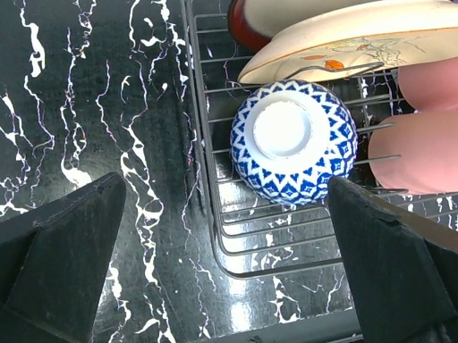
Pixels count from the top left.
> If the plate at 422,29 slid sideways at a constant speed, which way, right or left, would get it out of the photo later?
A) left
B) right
A)
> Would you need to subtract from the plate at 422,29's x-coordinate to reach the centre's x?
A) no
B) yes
B)
